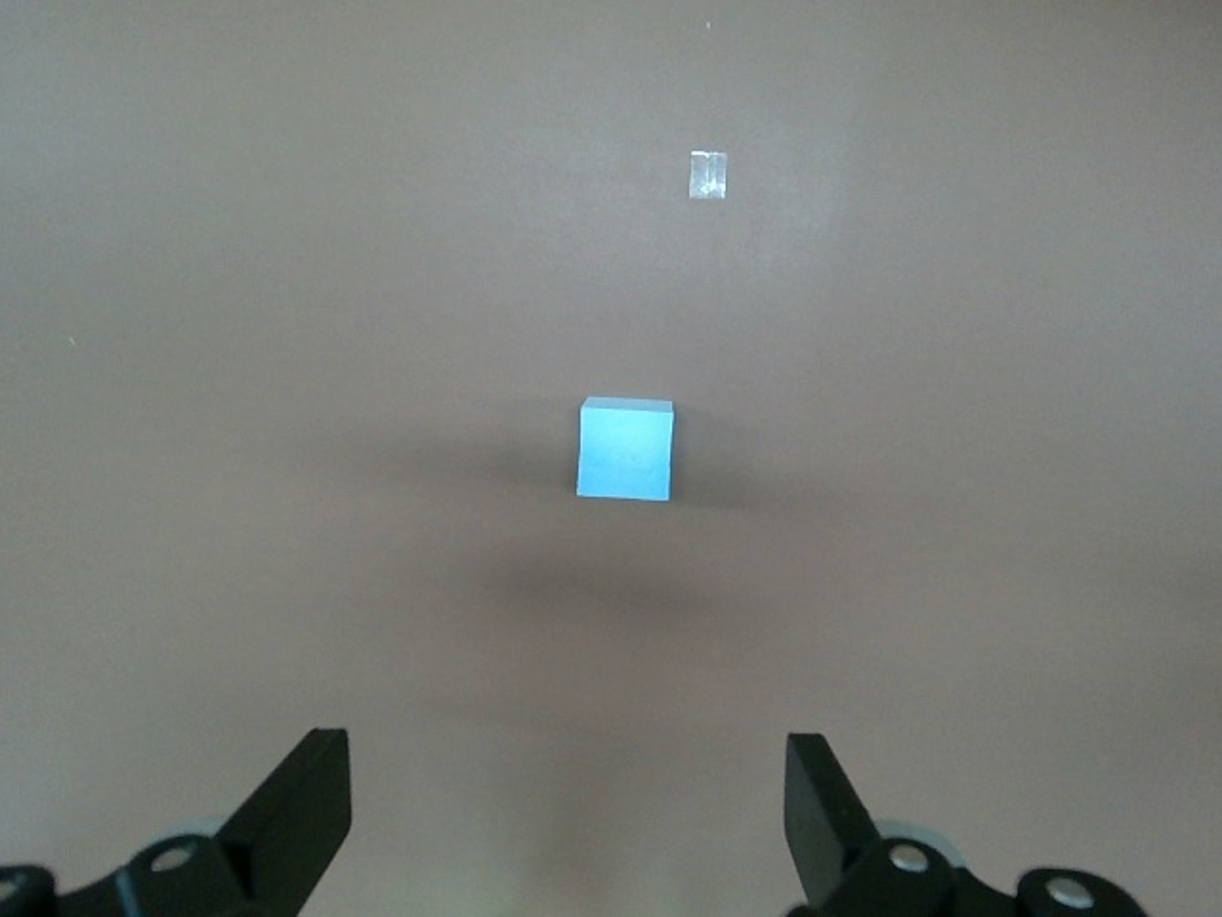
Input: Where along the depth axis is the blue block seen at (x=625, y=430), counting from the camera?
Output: 0.485 m
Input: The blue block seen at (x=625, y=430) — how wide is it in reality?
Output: 0.059 m
